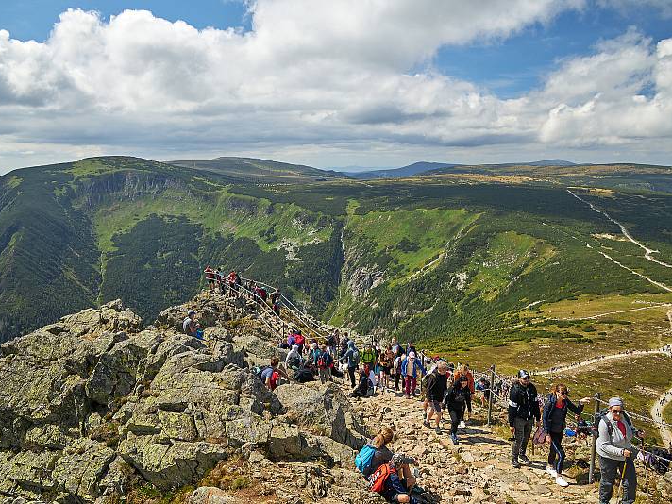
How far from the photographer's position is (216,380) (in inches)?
613

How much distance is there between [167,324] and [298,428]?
23821 mm

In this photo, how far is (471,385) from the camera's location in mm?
19747

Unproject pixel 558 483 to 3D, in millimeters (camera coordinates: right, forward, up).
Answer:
(7152, 13353, -7473)

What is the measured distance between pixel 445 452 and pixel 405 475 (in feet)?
17.3

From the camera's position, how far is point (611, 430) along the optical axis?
420 inches

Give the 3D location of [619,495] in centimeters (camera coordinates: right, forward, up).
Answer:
(804, 1172, -691)

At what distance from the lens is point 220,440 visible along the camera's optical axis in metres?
13.1

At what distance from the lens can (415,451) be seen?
16092mm

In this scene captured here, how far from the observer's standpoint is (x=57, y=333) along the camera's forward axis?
79.1 feet

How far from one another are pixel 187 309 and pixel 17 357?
15531 millimetres

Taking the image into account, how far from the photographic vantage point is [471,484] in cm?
1344

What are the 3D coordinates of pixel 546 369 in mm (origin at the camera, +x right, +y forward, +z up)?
(30890, 60836, -17291)

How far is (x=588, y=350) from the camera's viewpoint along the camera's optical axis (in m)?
67.0

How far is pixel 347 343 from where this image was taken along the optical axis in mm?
28744

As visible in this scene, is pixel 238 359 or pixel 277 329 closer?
pixel 238 359

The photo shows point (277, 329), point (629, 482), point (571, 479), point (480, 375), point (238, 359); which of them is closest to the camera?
point (629, 482)

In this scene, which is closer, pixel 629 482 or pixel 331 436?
pixel 629 482

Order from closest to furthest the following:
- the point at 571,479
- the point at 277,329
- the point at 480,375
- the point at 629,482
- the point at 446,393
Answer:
the point at 629,482, the point at 571,479, the point at 446,393, the point at 480,375, the point at 277,329

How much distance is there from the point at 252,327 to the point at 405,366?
1692 centimetres

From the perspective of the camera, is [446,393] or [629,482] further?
[446,393]

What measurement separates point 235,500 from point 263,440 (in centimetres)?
247

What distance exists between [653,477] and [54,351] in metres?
25.5
